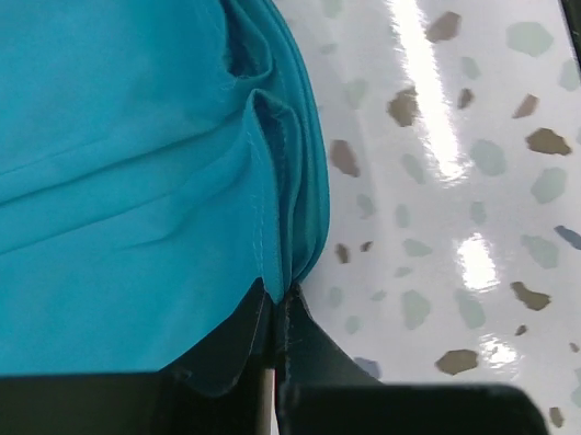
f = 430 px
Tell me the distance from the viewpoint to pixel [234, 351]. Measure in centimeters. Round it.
Around 9 centimeters.

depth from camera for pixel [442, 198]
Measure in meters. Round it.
Around 0.21 meters.

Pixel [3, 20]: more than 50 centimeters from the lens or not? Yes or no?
No.

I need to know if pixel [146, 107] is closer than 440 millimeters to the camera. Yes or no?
Yes.

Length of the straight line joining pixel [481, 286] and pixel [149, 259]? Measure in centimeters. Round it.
Around 17 centimeters.

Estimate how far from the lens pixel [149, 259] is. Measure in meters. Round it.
Around 0.22 meters.

